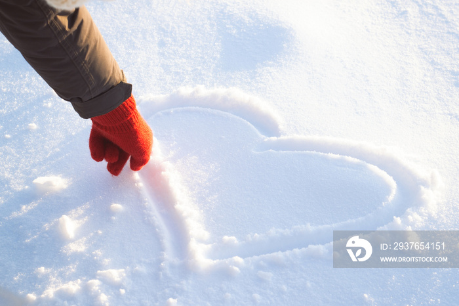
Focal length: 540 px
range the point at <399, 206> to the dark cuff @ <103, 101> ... 59 cm
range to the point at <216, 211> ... 106 cm
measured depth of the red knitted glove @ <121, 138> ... 107 cm
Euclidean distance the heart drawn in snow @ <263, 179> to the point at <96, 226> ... 34 cm
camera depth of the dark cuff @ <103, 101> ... 98 cm
